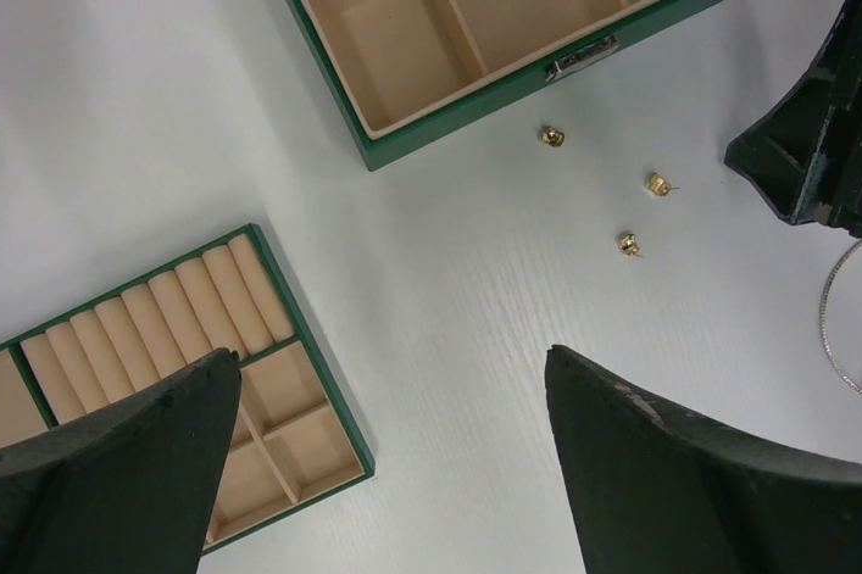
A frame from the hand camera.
- In this wrist-camera shot, is the gold stud at (551, 137) to the right or the left of the green jewelry box at (215, 301)?
- Right
- If the gripper moves 10 centimeters straight forward, do its fingertips undershoot the position level with the gold stud at (551, 137)? (yes/no)
- Yes
- On the screen, to get to the green jewelry box at (215, 301), which vertical direction does the gold stud at (551, 137) need to take?
- Down
